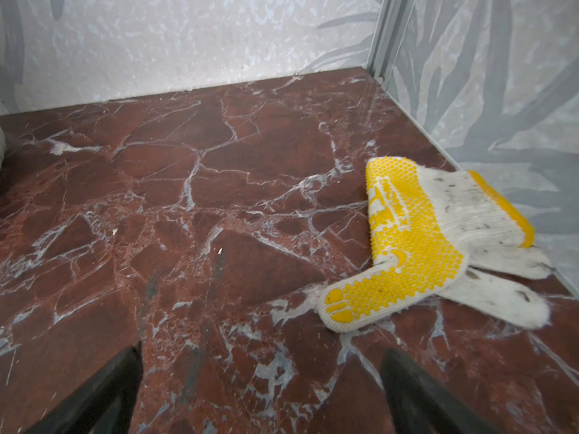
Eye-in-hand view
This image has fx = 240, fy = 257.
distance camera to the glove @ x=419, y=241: 19.8cm
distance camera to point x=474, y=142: 32.6cm
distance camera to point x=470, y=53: 31.6cm
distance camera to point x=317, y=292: 18.6cm
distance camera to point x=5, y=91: 31.8cm
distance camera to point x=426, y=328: 17.8cm
